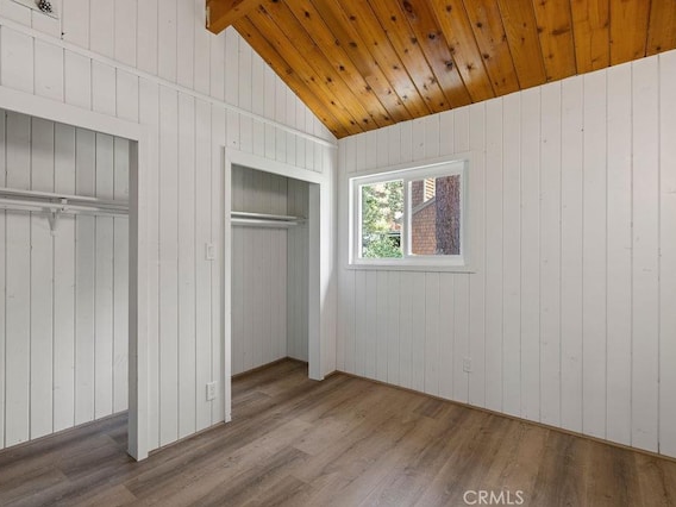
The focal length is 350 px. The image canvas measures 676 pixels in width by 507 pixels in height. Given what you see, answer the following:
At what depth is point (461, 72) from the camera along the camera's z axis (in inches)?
105

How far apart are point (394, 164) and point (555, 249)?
1551mm

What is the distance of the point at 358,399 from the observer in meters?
3.14

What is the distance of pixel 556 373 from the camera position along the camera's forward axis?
260 centimetres

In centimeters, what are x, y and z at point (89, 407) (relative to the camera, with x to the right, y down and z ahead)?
(-192, 119, 264)

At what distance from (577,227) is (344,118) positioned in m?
2.23

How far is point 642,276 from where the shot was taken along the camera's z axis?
2.32 m

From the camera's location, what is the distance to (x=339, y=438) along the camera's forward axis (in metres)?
2.47

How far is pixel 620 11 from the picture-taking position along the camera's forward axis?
208 cm

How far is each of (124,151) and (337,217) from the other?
2058mm

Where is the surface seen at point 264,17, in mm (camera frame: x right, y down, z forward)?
(-562, -1802, 2653)

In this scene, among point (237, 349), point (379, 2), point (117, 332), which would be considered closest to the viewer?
point (379, 2)

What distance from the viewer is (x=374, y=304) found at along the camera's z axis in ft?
11.6

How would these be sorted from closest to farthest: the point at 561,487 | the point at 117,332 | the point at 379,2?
the point at 561,487 < the point at 379,2 < the point at 117,332

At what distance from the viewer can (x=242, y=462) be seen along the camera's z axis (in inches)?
85.5

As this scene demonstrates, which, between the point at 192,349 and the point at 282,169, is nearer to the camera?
the point at 192,349

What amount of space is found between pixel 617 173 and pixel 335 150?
2436 mm

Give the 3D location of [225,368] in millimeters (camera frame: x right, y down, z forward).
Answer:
(-880, 896, 2695)

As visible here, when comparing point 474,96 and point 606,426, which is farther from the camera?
point 474,96

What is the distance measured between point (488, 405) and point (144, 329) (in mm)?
2664

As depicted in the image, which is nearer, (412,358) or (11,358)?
(11,358)

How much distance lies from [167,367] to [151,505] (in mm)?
795

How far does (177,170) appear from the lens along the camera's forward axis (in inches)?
94.3
